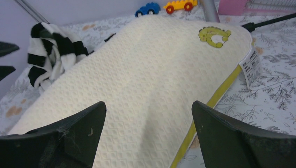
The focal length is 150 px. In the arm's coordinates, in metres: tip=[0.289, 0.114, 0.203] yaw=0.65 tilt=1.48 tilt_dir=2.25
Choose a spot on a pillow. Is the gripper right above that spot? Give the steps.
Pillow: pixel (146, 91)
Going straight down, the gripper lands at: (174, 137)
Offset right in the picture ≈ -0.043 m
Offset up in the picture ≈ 0.087 m
Picture right, in the arm's axes = (cos(yaw), sin(yaw)) = (cos(0.65), sin(0.65)) = (0.796, 0.605)
Picture up, in the arm's axes = (-sin(yaw), cos(yaw)) = (-0.605, 0.796)
Move = offset right · picture right + offset up · picture up = -0.043 · (0.796, 0.605) + 0.087 · (-0.605, 0.796) = (-0.087, 0.043) m
New position = tip + move = (0.289, 0.114) + (-0.087, 0.043) = (0.202, 0.157) m
Distance to move = √((-0.087)² + 0.043²) = 0.097 m
Lined up (within 0.02 m)? 0.097 ≥ 0.02, so no
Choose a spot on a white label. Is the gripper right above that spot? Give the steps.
White label: pixel (252, 66)
Going straight down, the gripper lands at: (174, 137)
Offset right in the picture ≈ 0.165 m
Offset up in the picture ≈ 0.135 m
Picture right, in the arm's axes = (cos(yaw), sin(yaw)) = (cos(0.65), sin(0.65)) = (0.796, 0.605)
Picture up, in the arm's axes = (-sin(yaw), cos(yaw)) = (-0.605, 0.796)
Move = offset right · picture right + offset up · picture up = 0.165 · (0.796, 0.605) + 0.135 · (-0.605, 0.796) = (0.050, 0.207) m
New position = tip + move = (0.289, 0.114) + (0.050, 0.207) = (0.339, 0.321) m
Distance to move = √(0.050² + 0.207²) = 0.213 m
Lined up (within 0.02 m)? 0.213 ≥ 0.02, so no
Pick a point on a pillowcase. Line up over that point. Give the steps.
Pillowcase: pixel (52, 59)
Going straight down, the gripper lands at: (174, 137)
Offset right in the picture ≈ -0.342 m
Offset up in the picture ≈ 0.251 m
Picture right, in the arm's axes = (cos(yaw), sin(yaw)) = (cos(0.65), sin(0.65)) = (0.796, 0.605)
Picture up, in the arm's axes = (-sin(yaw), cos(yaw)) = (-0.605, 0.796)
Move = offset right · picture right + offset up · picture up = -0.342 · (0.796, 0.605) + 0.251 · (-0.605, 0.796) = (-0.424, -0.007) m
New position = tip + move = (0.289, 0.114) + (-0.424, -0.007) = (-0.135, 0.107) m
Distance to move = √((-0.424)² + (-0.007)²) = 0.424 m
Already lined up (within 0.02 m)? 0.424 ≥ 0.02, so no
